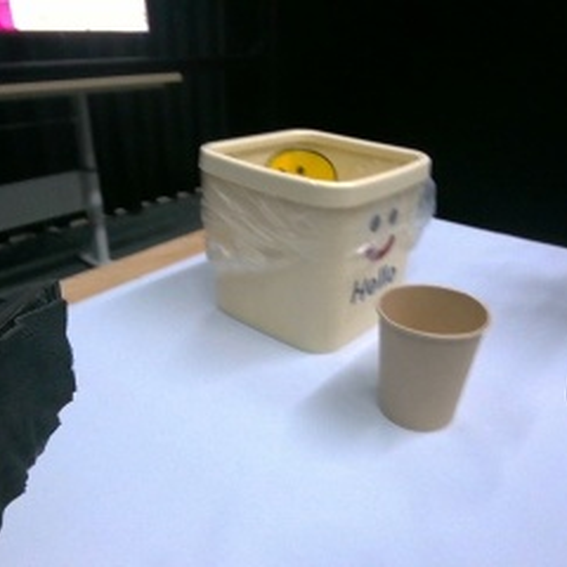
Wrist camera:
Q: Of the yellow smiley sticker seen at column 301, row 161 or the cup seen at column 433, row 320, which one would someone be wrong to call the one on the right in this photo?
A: The yellow smiley sticker
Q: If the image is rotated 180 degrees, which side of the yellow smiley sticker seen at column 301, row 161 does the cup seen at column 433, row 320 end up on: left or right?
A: Left
